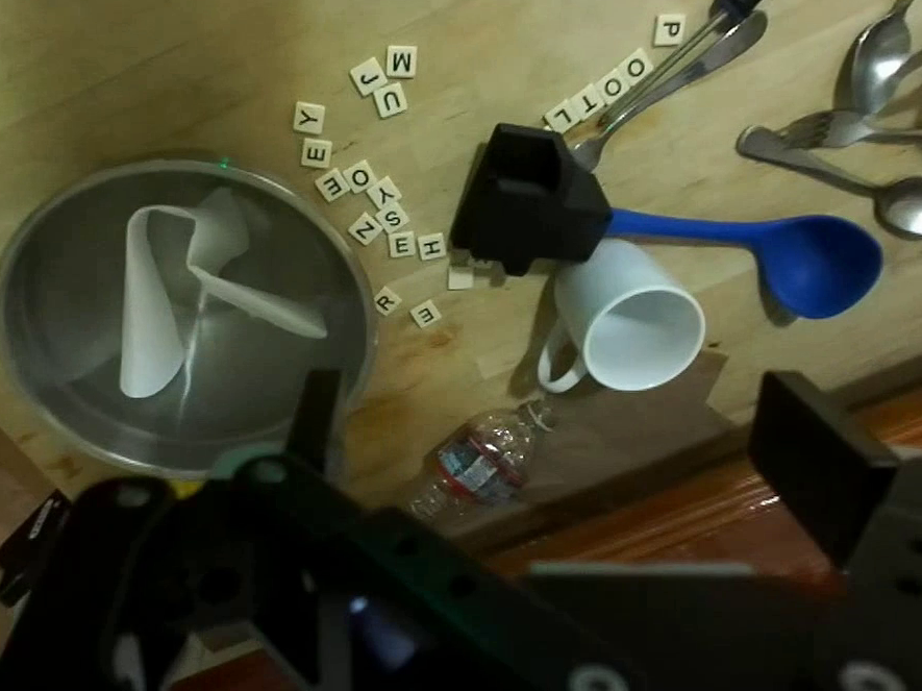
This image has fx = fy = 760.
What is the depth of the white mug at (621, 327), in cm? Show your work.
True size ~ 10.6 cm
Edge pixels: (621, 240), (621, 390)
Apparent size = 390 - 240 = 150 px
Distance from the camera = focal length * true size / apparent size = 760 * 10.6 / 150 = 53.7 cm
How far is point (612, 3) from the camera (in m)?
0.486
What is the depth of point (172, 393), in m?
0.524
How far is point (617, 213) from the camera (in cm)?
52.7
